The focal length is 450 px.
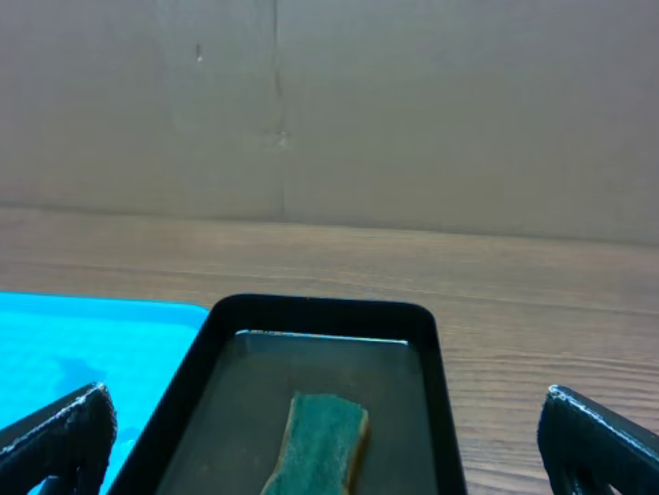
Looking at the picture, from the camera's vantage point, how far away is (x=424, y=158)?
583 mm

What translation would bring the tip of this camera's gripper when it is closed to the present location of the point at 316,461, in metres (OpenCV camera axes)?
(-0.006, 0.091, 0.166)

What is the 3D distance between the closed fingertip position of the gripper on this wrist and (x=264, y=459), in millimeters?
225

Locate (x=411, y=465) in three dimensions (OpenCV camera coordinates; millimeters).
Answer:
(53, 140, 287)

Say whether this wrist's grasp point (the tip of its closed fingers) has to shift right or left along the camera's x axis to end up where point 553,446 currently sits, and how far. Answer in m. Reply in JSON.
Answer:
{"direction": "right", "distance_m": 0.046}

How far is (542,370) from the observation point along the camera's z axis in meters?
0.37

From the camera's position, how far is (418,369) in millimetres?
367

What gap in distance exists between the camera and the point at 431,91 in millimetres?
545

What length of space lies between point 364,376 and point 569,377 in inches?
6.57

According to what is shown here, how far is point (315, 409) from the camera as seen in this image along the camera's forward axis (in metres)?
0.29

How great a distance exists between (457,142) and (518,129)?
73mm

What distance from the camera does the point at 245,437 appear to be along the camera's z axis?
305 mm

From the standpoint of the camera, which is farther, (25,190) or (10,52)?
(25,190)

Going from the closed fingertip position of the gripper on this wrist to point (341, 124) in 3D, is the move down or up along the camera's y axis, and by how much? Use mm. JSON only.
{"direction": "up", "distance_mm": 194}

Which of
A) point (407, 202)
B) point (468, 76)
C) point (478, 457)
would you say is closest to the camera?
point (478, 457)

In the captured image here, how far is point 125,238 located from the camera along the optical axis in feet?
1.95

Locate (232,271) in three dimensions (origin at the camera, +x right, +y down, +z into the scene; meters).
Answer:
(-0.113, 0.028, 0.516)

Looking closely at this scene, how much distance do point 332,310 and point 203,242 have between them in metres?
0.26

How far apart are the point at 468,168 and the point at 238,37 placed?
33.5 cm

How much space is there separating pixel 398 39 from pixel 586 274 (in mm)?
350

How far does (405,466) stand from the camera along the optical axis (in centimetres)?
28.6

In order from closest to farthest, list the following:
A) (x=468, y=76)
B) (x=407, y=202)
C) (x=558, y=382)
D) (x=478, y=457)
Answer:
(x=478, y=457), (x=558, y=382), (x=468, y=76), (x=407, y=202)

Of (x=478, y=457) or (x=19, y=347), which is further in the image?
(x=19, y=347)

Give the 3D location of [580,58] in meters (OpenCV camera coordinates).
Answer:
(0.287, -0.216, 0.508)

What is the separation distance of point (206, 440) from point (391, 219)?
406mm

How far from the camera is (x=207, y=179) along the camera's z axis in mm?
635

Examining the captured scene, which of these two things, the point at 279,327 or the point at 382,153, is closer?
the point at 279,327
